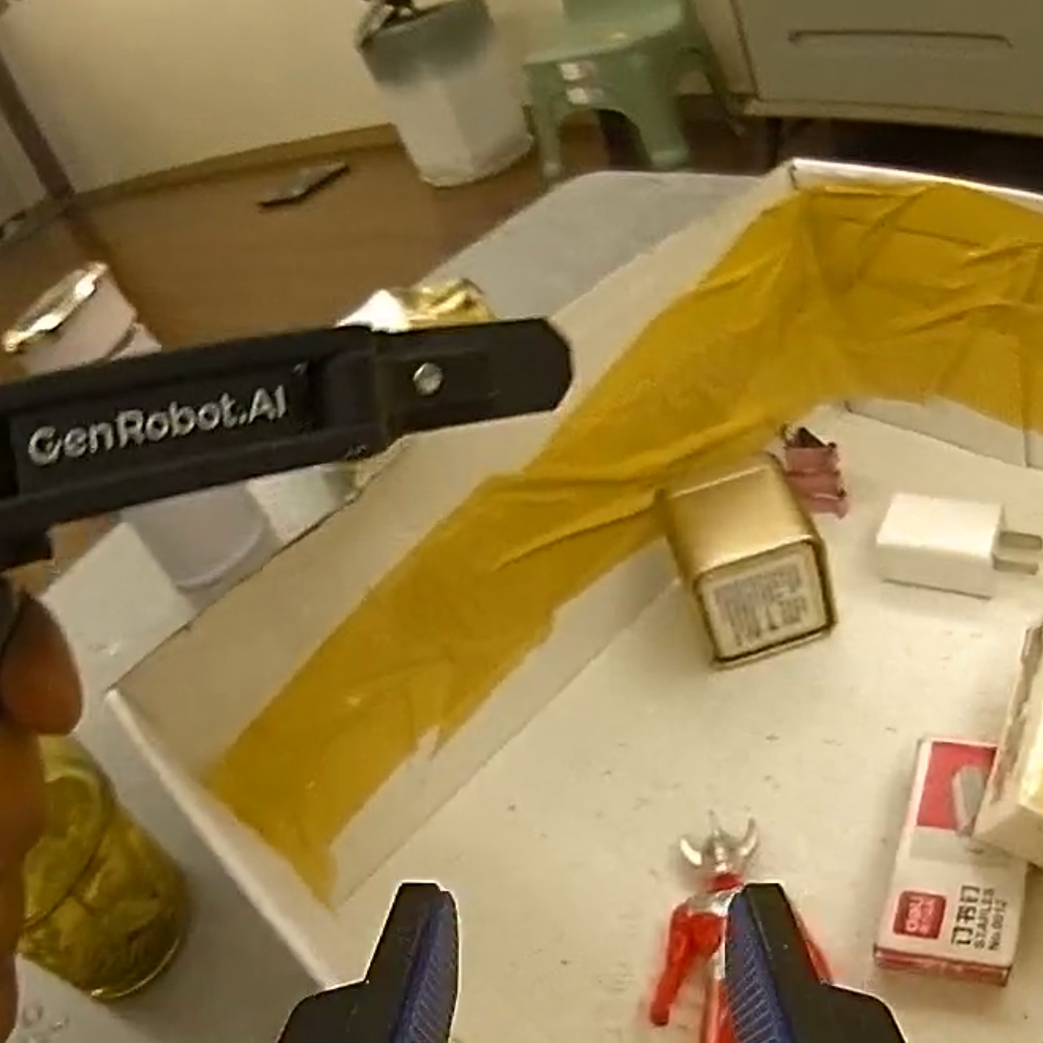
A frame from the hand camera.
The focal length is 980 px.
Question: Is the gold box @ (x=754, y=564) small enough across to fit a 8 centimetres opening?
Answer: yes

